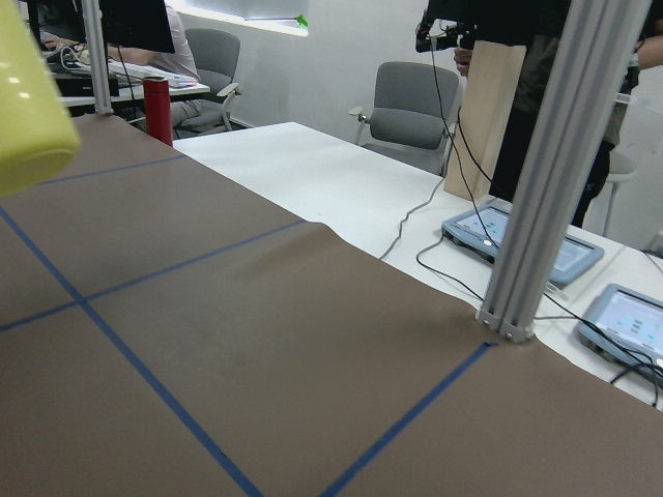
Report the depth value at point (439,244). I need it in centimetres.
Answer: Depth: 107.4 cm.
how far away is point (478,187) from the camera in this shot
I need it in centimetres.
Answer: That's 129.9 cm.
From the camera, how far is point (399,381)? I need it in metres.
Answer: Around 0.545 m.
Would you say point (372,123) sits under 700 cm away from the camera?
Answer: Yes
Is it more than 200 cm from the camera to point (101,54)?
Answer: No
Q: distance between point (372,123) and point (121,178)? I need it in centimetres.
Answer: My estimate is 193.3 cm.
